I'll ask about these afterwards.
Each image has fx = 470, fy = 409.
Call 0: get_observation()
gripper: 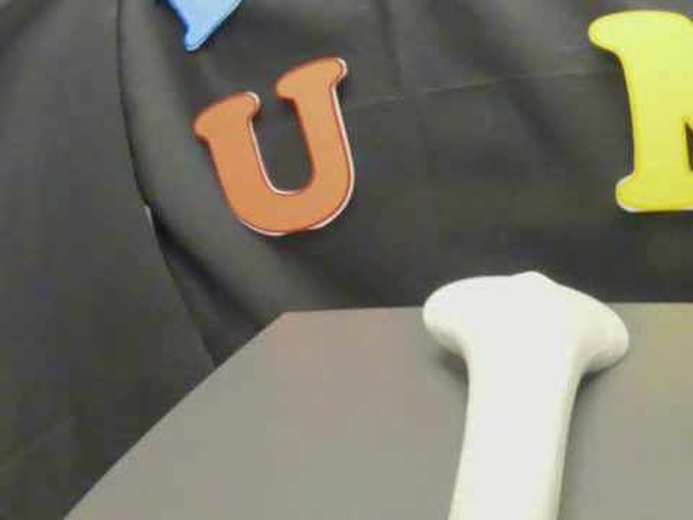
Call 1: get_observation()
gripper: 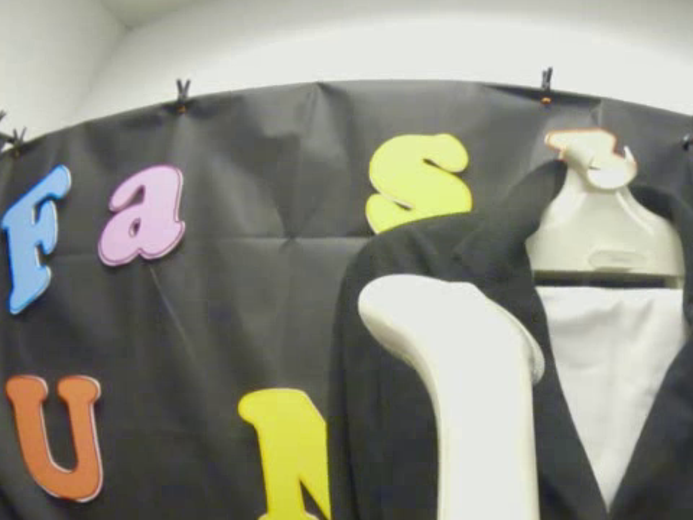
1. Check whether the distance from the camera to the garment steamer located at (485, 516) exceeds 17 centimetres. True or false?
False
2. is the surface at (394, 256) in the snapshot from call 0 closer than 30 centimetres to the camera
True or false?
False
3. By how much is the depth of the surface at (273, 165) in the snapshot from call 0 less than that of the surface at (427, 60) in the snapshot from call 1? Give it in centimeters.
23.9 centimetres
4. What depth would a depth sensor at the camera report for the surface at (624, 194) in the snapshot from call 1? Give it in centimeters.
34.0 centimetres
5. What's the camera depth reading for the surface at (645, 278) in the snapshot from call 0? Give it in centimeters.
51.4 centimetres
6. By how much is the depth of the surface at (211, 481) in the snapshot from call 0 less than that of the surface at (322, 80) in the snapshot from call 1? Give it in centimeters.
71.8 centimetres
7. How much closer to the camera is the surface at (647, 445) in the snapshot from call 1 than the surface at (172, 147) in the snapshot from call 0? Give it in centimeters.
54.0 centimetres
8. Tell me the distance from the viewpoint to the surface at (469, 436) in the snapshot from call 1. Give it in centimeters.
11.4 centimetres
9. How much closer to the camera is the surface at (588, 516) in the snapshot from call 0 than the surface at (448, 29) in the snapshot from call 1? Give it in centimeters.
83.8 centimetres
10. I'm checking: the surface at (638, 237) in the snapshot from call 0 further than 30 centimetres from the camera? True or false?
True
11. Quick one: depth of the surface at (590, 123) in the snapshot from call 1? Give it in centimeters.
89.9 centimetres
